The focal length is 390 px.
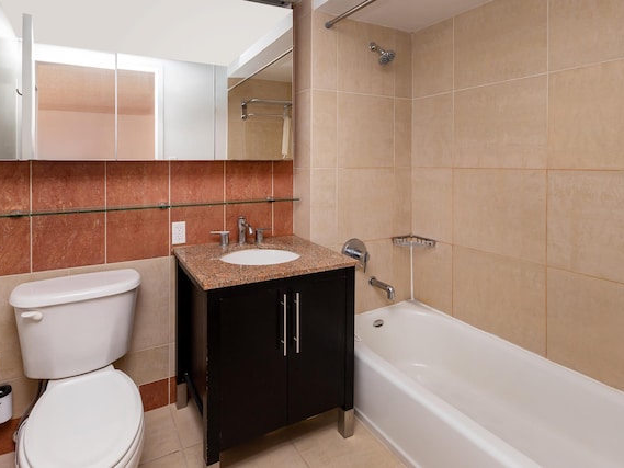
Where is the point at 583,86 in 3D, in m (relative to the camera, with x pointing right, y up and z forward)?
(1.09, 0.59, 1.61)

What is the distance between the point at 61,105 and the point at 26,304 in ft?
2.59

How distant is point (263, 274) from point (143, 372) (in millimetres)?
944

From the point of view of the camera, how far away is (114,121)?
167 cm

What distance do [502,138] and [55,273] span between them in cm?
216

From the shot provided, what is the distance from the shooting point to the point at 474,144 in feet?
6.82

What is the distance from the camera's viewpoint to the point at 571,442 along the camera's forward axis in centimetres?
164

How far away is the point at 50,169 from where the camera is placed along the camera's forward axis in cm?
167

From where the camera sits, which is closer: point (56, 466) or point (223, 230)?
point (56, 466)

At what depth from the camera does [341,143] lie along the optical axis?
7.13ft

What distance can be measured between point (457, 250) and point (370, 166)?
685 mm

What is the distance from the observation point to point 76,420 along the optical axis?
1.29 m

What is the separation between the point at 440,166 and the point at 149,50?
5.30 feet

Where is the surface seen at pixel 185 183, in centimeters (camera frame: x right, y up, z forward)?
(-63, 25, 197)

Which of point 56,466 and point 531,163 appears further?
point 531,163

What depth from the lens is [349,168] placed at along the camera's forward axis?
222cm

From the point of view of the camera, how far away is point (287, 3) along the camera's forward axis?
6.80 ft

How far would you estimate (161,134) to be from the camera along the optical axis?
1.79 m

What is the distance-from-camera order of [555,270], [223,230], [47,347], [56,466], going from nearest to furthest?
1. [56,466]
2. [47,347]
3. [555,270]
4. [223,230]

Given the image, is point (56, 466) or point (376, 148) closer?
point (56, 466)

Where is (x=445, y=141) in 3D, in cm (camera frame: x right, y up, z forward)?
(75, 52, 224)

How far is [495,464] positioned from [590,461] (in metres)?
0.59

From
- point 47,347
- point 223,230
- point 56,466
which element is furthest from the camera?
point 223,230
